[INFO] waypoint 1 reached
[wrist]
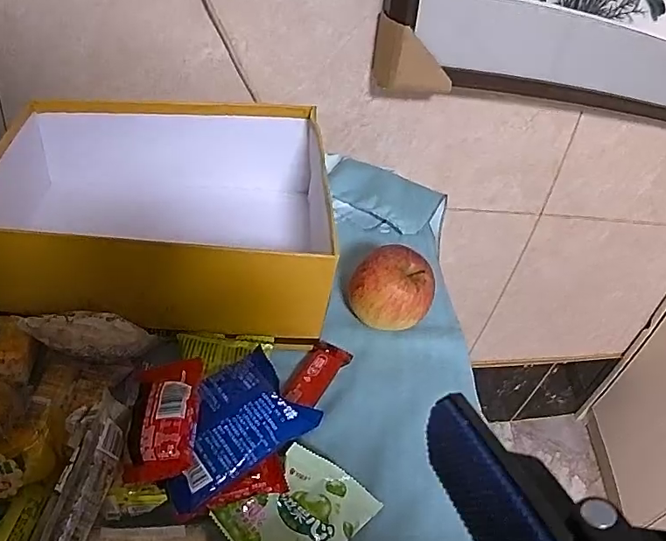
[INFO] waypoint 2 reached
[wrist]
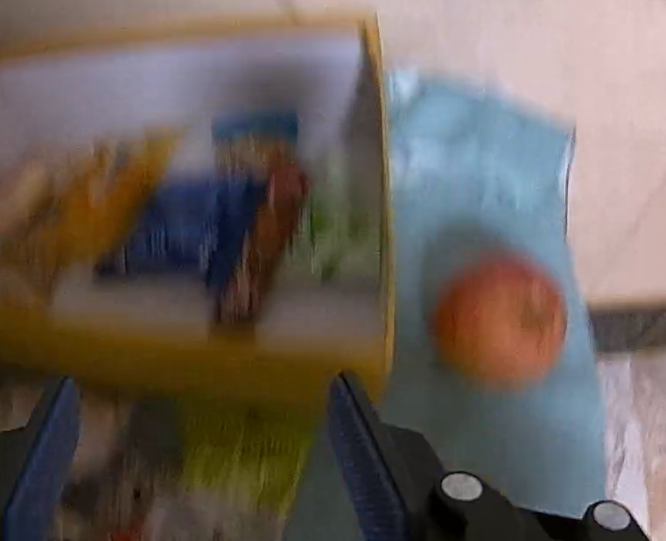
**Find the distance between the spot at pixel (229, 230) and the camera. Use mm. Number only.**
344

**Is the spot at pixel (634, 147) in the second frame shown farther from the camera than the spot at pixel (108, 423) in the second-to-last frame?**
yes

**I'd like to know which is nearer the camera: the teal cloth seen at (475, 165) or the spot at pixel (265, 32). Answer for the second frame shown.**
spot at pixel (265, 32)

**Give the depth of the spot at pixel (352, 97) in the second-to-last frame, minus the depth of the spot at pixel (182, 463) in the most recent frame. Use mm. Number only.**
367

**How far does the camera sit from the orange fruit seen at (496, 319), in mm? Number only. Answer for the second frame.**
269

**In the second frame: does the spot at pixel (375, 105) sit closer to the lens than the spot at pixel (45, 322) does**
no

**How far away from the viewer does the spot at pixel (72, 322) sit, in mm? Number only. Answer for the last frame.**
213

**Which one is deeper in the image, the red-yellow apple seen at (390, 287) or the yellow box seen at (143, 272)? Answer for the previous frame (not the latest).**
red-yellow apple

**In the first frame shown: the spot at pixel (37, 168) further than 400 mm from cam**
yes

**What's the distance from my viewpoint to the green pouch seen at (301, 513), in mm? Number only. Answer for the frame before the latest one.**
348

